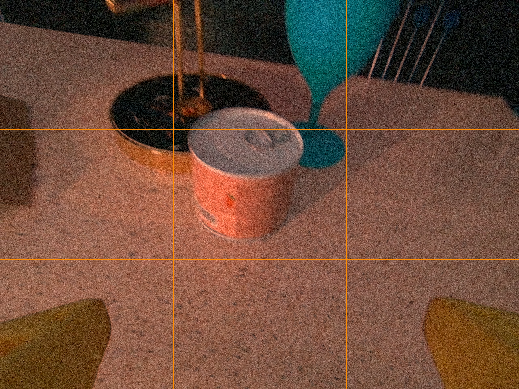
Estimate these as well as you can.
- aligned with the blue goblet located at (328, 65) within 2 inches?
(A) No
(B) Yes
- A
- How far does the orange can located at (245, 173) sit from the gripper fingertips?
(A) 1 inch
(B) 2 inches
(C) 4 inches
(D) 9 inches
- C
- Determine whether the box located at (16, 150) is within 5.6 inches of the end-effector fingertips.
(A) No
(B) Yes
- A
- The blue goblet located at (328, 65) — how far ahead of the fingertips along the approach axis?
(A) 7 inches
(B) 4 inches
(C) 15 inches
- A
